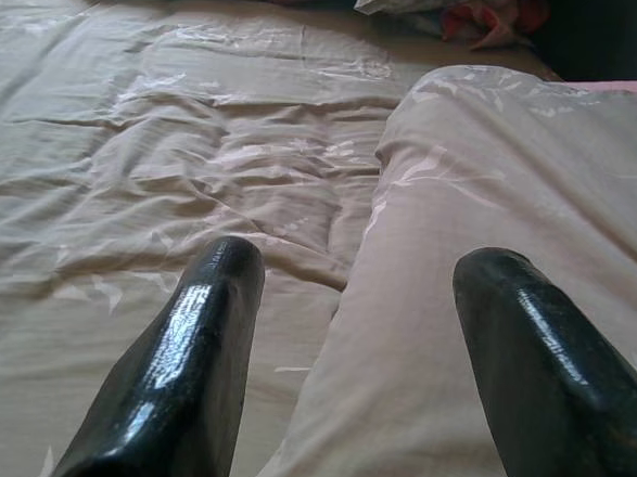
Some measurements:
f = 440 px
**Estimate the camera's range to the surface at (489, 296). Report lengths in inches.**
3.4 inches

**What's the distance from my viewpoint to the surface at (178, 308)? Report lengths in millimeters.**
70 millimeters

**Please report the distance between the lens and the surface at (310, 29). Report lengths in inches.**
34.4 inches

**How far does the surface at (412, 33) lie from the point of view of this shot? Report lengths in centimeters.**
90.4 centimeters

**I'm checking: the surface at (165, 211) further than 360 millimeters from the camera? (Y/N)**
Y

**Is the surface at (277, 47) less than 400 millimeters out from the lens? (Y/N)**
N

